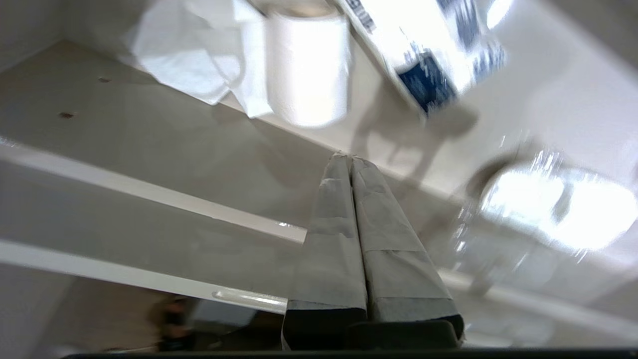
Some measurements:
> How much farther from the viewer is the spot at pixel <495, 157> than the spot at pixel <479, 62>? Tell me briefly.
The spot at pixel <495, 157> sits 0.125 m further back.
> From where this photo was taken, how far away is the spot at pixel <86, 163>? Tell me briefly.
Roughly 0.213 m from the viewpoint.
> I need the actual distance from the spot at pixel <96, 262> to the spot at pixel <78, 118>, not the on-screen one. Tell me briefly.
Straight line: 0.119 m.
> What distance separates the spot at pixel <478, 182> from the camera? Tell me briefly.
The spot at pixel <478, 182> sits about 0.457 m away.
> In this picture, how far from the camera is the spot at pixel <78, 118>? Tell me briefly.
About 0.237 m from the camera.
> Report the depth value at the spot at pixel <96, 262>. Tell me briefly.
Roughly 0.186 m from the viewpoint.
